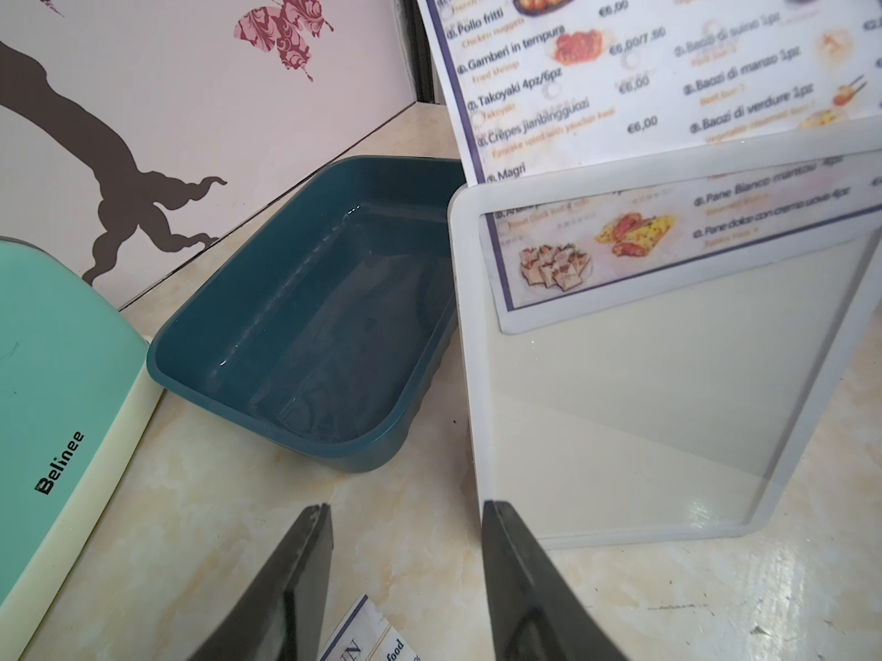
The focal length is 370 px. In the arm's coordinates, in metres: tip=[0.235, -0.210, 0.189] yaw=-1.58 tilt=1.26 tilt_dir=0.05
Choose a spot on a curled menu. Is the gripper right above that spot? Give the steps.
Curled menu: pixel (576, 84)
Where the gripper would land: (460, 630)
Error right in the image ≈ 0.070 m
Error up in the image ≈ 0.108 m
Image right, in the arm's axes = (cos(yaw), sin(yaw)) = (cos(-1.58), sin(-1.58)) = (-0.009, -1.000)
Image up, in the arm's axes = (-sin(yaw), cos(yaw)) = (1.000, -0.009)
Move = error right * image right + error up * image up = 0.070 * (-0.009, -1.000) + 0.108 * (1.000, -0.009) = (0.107, -0.071) m
Target = tip + move = (0.235, -0.210) + (0.107, -0.071) = (0.342, -0.281) m
Length of the move = sqrt(0.107^2 + (-0.071)^2) = 0.128 m
Lined up (within 0.02 m)? 0.128 >= 0.02, so no
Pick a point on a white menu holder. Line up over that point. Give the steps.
White menu holder: pixel (646, 409)
Where the gripper would land: (460, 630)
Error right in the image ≈ 0.101 m
Error up in the image ≈ 0.060 m
Image right, in the arm's axes = (cos(yaw), sin(yaw)) = (cos(-1.58), sin(-1.58)) = (-0.009, -1.000)
Image up, in the arm's axes = (-sin(yaw), cos(yaw)) = (1.000, -0.009)
Move = error right * image right + error up * image up = 0.101 * (-0.009, -1.000) + 0.060 * (1.000, -0.009) = (0.059, -0.102) m
Target = tip + move = (0.235, -0.210) + (0.059, -0.102) = (0.294, -0.312) m
Length of the move = sqrt(0.059^2 + (-0.102)^2) = 0.118 m
Lined up before the move (within 0.02 m)? 0.118 >= 0.02, so no
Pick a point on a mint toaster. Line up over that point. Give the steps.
Mint toaster: pixel (14, 393)
Where the gripper would land: (460, 630)
Error right in the image ≈ -0.282 m
Error up in the image ≈ 0.112 m
Image right, in the arm's axes = (cos(yaw), sin(yaw)) = (cos(-1.58), sin(-1.58)) = (-0.009, -1.000)
Image up, in the arm's axes = (-sin(yaw), cos(yaw)) = (1.000, -0.009)
Move = error right * image right + error up * image up = -0.282 * (-0.009, -1.000) + 0.112 * (1.000, -0.009) = (0.115, 0.281) m
Target = tip + move = (0.235, -0.210) + (0.115, 0.281) = (0.350, 0.071) m
Length of the move = sqrt(0.115^2 + 0.281^2) = 0.304 m
Lined up before the move (within 0.02 m)? 0.304 >= 0.02, so no
